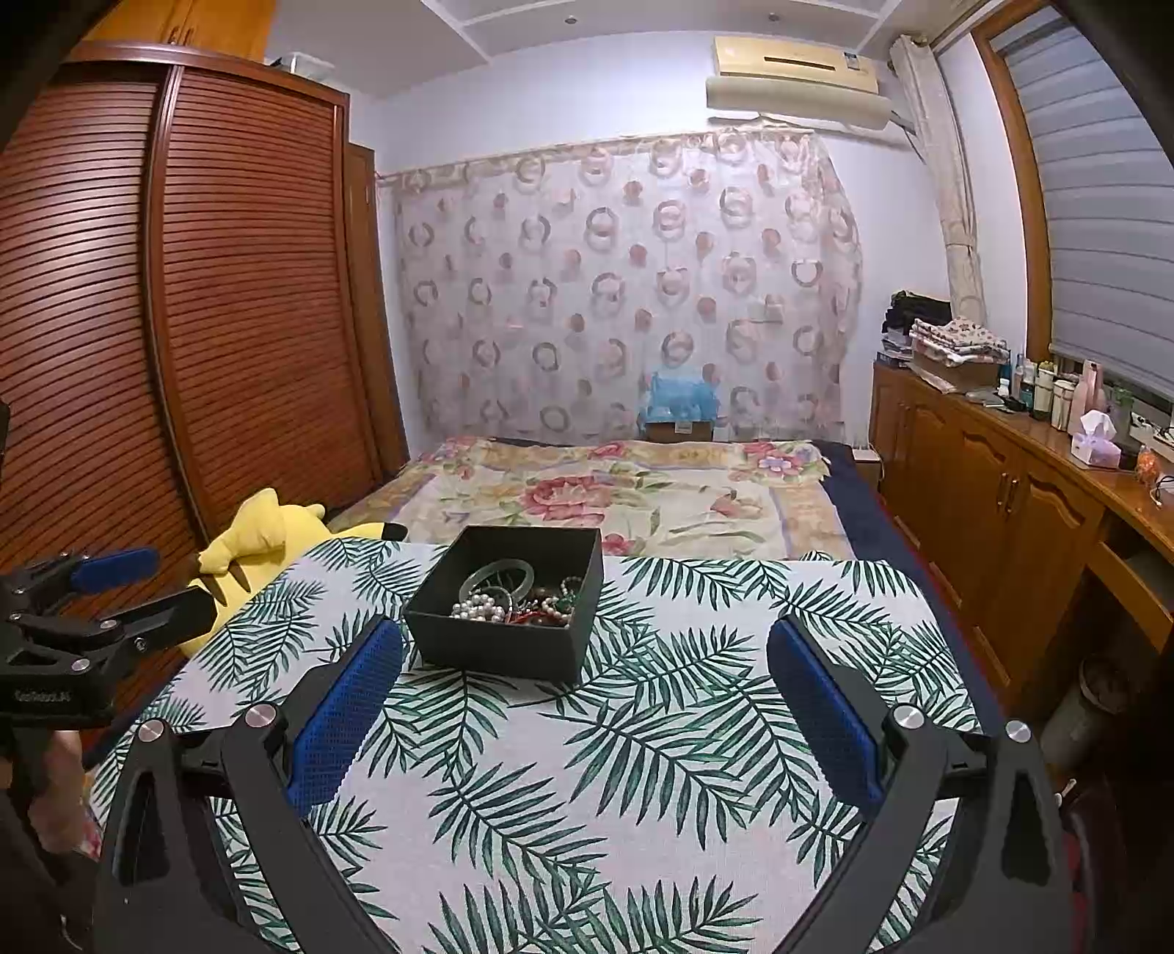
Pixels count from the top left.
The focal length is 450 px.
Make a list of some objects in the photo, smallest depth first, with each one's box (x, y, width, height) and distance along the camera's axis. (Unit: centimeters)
- floral blanket: [140, 538, 837, 416], 21.5 cm
- black box: [404, 525, 199, 158], 29.1 cm
- pearl bracelet: [450, 593, 57, 30], 33.5 cm
- yellow plush toy: [181, 488, 203, 170], 65.2 cm
- floral blanket: [330, 437, 524, 121], 112.9 cm
- patterned curtain: [393, 128, 468, 316], 200.2 cm

